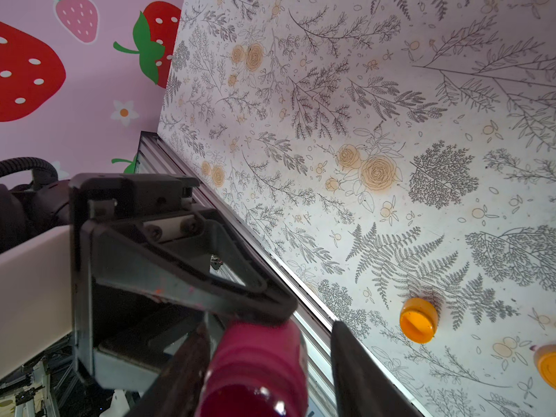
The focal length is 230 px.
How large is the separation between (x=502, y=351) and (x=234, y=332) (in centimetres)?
28.6

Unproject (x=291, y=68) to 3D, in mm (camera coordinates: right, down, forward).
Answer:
(19, -190, 336)

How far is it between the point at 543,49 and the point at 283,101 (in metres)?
0.261

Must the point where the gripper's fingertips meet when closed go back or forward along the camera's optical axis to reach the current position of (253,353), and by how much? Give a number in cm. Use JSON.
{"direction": "back", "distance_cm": 2.1}

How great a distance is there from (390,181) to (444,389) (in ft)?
0.717

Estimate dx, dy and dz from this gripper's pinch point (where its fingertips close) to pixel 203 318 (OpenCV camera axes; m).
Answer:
(-0.041, 0.012, 0.042)

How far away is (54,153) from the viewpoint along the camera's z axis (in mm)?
504

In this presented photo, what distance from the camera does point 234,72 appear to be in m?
0.403

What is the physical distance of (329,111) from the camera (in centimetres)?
31.0

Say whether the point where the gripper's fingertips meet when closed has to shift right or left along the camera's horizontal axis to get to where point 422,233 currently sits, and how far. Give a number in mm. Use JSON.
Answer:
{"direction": "right", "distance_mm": 160}

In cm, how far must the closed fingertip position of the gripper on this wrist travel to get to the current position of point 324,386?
33.0

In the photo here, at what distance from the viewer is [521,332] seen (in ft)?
0.735

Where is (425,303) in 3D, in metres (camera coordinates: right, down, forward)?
(0.157, 0.094, 0.259)

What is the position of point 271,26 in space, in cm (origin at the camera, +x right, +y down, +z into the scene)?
(-1.1, -25.8, 35.0)

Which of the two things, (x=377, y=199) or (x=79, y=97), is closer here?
(x=377, y=199)

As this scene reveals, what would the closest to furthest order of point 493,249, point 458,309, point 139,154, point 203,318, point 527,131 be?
point 203,318
point 527,131
point 493,249
point 458,309
point 139,154

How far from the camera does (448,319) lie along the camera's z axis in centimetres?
25.6

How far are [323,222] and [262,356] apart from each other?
0.874 feet

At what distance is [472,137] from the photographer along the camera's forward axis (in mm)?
230

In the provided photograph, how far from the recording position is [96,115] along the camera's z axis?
20.55 inches

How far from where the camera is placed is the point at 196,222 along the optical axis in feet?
0.449

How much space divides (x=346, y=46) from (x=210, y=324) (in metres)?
0.318

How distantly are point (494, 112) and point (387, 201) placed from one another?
0.117 meters

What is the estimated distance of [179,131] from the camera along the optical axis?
20.53 inches

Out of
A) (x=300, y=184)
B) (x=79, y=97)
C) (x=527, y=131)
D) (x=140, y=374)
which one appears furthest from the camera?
(x=79, y=97)

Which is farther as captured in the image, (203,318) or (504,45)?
(504,45)
